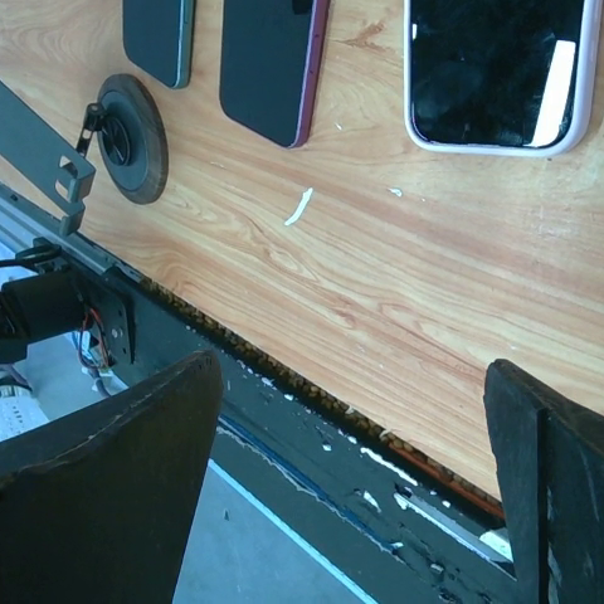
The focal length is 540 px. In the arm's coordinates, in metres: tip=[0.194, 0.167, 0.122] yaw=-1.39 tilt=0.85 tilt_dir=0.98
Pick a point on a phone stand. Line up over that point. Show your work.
Phone stand: at (123, 122)
Spot straight below the gripper: (523, 275)
Error right in the image: about -0.305 m
Error up in the image: about 0.064 m
Image right, in the arm's axes = (cos(yaw), sin(yaw)) = (cos(-1.39), sin(-1.39)) = (0.180, -0.984)
Image up, in the arm's axes = (-sin(yaw), cos(yaw)) = (0.984, 0.180)
Move = error right * image right + error up * image up = -0.305 * (0.180, -0.984) + 0.064 * (0.984, 0.180) = (0.008, 0.312) m
Goal = tip + move = (0.194, 0.167) + (0.008, 0.312) = (0.202, 0.479) m
Length of the move = sqrt(0.008^2 + 0.312^2) = 0.312 m
Lined up already (within 0.02 m)? 0.312 >= 0.02, so no
